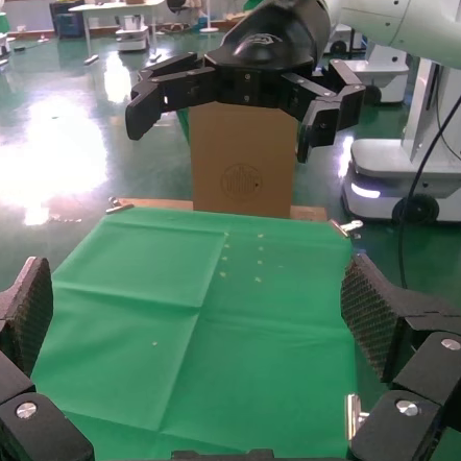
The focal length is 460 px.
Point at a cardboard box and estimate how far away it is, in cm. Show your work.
Position in the image: (244, 137)
Endpoints: (191, 155), (295, 164)
Apparent size = √((295 - 191)² + (164 - 155)²) = 104 px
True size ≈ 36.4 cm
Distance from the camera = focal length × true size / apparent size = 460 × 36.4 / 104 = 161.0 cm
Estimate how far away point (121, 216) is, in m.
1.08
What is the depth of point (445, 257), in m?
1.92
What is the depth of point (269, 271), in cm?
91.2
